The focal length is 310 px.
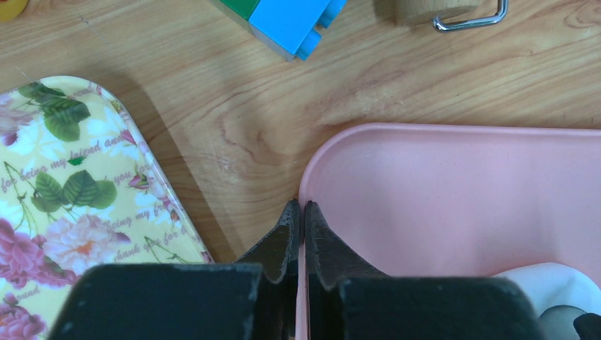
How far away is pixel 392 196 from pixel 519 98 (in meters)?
0.078

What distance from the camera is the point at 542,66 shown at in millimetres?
146

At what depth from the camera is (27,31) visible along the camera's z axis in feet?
0.411

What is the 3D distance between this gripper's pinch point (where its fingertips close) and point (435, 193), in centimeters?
6.7

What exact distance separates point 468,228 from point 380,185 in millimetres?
55

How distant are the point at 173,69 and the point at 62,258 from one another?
0.349ft

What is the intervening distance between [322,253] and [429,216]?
0.093 metres

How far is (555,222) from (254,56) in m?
0.178

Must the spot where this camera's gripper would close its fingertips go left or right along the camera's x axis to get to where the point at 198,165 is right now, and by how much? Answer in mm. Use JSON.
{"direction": "left", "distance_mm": 49}

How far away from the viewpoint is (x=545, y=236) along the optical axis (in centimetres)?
16.5

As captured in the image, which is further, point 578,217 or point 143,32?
point 578,217

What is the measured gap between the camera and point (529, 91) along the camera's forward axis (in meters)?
0.148

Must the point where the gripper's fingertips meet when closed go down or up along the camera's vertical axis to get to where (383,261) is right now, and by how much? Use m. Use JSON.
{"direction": "down", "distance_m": 0.030}

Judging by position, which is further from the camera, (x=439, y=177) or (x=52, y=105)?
(x=439, y=177)

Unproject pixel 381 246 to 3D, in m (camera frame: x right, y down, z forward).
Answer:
(0.039, 0.038, 0.160)

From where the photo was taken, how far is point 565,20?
14.1cm

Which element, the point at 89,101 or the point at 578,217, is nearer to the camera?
the point at 89,101

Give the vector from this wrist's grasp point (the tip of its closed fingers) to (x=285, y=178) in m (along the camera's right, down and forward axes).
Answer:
(-0.008, -0.014, 0.000)

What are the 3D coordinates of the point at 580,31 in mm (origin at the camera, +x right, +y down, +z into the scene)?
(129, -67, 143)

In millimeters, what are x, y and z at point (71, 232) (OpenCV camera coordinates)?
(-112, 29, 144)

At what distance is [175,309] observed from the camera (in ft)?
0.104

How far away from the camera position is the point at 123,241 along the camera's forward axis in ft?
0.483

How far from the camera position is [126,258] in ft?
0.490

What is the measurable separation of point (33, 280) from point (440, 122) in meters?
0.213

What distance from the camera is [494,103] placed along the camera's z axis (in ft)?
0.487
